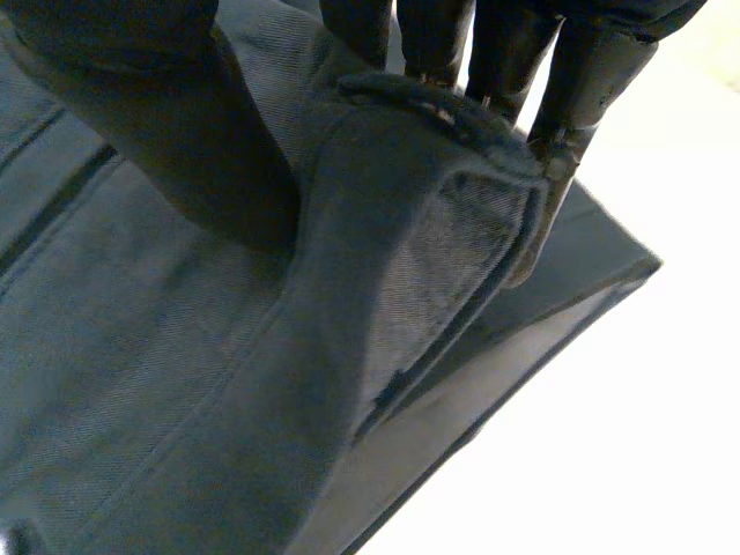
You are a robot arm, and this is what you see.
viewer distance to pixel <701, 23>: 57.1 centimetres
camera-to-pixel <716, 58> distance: 56.6 centimetres
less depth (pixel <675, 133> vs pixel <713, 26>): Pixel <675, 133>
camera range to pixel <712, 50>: 56.8 centimetres
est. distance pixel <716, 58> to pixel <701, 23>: 4.9 centimetres
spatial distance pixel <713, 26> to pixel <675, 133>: 25.8 centimetres
